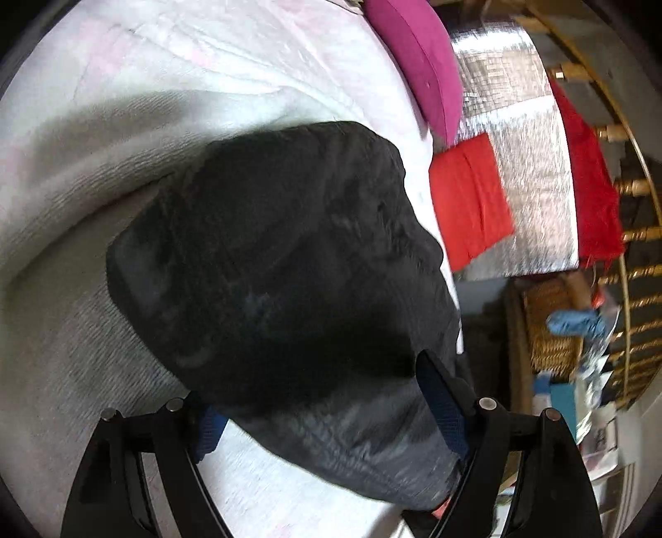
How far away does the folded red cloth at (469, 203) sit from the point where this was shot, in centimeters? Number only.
68.2
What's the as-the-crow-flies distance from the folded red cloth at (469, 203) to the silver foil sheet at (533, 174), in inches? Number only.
13.2
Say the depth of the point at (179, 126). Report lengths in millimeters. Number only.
87
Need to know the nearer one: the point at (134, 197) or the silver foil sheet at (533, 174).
point at (134, 197)
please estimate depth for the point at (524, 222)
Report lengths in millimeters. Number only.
748
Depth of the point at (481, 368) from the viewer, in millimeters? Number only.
989
